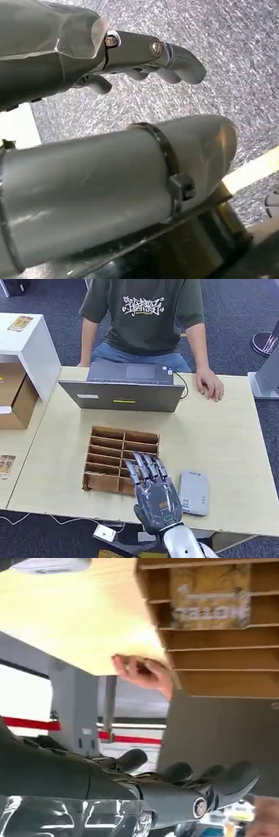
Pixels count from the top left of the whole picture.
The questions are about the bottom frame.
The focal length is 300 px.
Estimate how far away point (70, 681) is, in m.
1.51
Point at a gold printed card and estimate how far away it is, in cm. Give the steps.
Pixel: (209, 596)
Opposite edges: (171, 598), (251, 596)
Apparent size = √((251 − 171)² + (598 − 596)²) = 80 px
Real size ≈ 5.8 cm
Distance = focal length × real size / apparent size = 300 × 5.8 / 80 = 21.8 cm
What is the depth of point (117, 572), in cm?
34.2
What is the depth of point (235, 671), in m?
0.30
